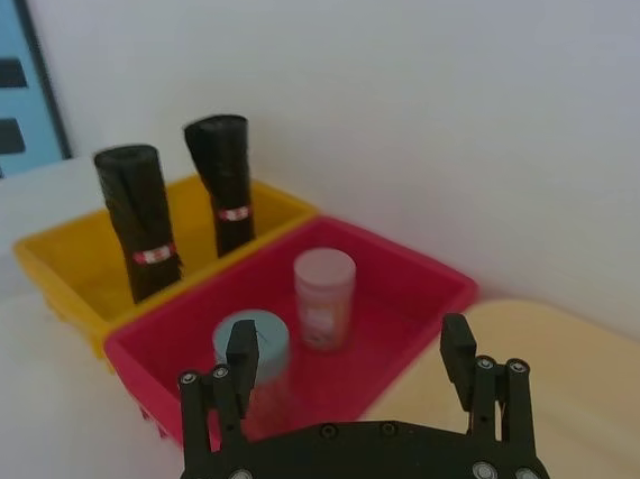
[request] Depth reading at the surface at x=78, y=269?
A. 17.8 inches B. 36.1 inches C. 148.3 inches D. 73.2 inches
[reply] A.
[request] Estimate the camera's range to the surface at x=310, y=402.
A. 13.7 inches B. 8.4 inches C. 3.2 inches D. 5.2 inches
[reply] A.
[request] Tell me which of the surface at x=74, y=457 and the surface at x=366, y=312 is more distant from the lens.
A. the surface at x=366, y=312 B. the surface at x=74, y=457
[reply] A.
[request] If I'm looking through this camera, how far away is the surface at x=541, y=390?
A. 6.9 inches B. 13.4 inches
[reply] B.
